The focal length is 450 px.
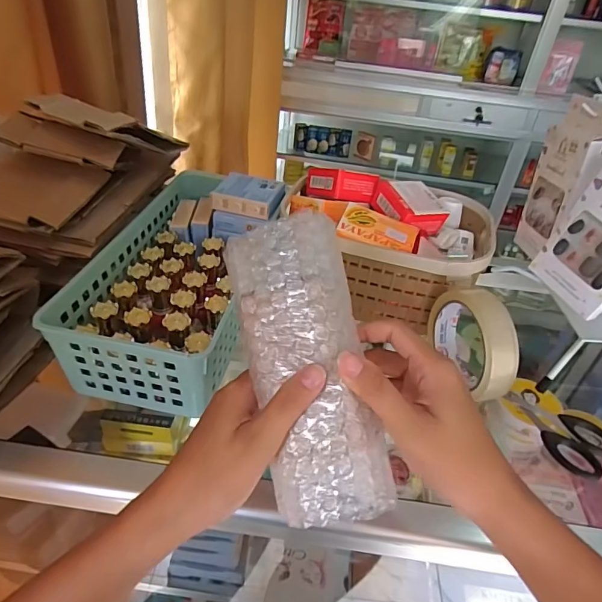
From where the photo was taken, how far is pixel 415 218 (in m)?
0.45

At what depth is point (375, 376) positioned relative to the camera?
0.25 metres

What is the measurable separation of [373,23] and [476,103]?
56.8cm

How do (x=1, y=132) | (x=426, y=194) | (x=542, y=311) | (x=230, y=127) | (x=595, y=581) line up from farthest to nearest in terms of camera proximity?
1. (x=230, y=127)
2. (x=542, y=311)
3. (x=426, y=194)
4. (x=1, y=132)
5. (x=595, y=581)

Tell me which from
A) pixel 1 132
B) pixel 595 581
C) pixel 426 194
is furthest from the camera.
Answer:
pixel 426 194

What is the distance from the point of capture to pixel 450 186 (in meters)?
1.81

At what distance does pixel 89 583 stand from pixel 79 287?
224mm

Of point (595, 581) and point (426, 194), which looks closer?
point (595, 581)

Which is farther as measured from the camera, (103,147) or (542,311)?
(542,311)

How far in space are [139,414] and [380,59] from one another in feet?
5.34

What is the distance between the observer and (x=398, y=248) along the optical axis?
421 mm

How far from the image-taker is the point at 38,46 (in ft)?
2.00

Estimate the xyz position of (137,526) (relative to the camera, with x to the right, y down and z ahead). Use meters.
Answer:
(-0.087, 0.121, 0.241)

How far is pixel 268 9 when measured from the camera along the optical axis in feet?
4.09

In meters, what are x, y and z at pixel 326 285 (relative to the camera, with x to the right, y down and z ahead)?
(0.015, -0.009, 0.262)

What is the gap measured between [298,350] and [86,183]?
286 mm

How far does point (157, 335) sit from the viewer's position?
1.283 ft

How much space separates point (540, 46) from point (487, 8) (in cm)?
22.6

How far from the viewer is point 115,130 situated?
403 mm

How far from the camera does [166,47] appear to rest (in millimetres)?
932

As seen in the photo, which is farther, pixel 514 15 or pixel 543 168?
pixel 514 15

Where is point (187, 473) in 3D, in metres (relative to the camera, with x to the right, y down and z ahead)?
(-0.063, 0.095, 0.249)

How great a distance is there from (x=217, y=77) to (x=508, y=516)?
102.0 centimetres
